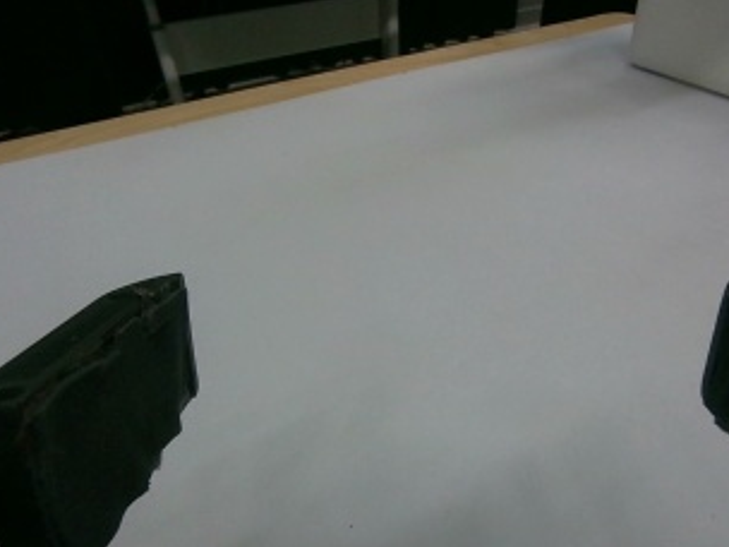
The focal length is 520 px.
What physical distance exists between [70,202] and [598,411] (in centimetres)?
30.3

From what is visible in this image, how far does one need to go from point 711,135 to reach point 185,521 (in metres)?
0.38

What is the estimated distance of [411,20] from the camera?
228.2 centimetres

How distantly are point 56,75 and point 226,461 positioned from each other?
68.11 inches

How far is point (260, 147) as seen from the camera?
1.182ft

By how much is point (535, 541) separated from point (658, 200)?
0.21 m

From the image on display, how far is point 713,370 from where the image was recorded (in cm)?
8.3

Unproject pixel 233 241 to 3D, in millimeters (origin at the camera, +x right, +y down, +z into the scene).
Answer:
(-67, -17, 276)

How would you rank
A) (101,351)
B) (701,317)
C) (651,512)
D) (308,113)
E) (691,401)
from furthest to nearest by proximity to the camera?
(308,113) → (701,317) → (691,401) → (651,512) → (101,351)

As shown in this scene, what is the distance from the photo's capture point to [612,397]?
18.6 centimetres

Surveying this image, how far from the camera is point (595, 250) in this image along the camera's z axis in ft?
0.83

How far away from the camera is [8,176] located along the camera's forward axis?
1.131ft

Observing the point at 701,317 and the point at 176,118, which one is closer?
the point at 701,317

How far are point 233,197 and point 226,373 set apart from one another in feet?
0.44

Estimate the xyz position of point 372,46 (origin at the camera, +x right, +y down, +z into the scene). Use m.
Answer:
(0.033, -0.810, 1.868)

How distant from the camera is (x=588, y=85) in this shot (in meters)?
0.42

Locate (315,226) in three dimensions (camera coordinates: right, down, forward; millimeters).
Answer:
(-26, -25, 282)

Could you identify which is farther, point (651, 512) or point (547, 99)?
point (547, 99)

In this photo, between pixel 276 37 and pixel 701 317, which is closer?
pixel 701 317

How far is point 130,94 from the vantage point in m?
1.57

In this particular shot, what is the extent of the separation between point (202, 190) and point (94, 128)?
0.626 feet

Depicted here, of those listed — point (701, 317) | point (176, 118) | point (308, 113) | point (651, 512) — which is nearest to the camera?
point (651, 512)

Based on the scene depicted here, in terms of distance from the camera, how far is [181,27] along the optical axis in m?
1.55
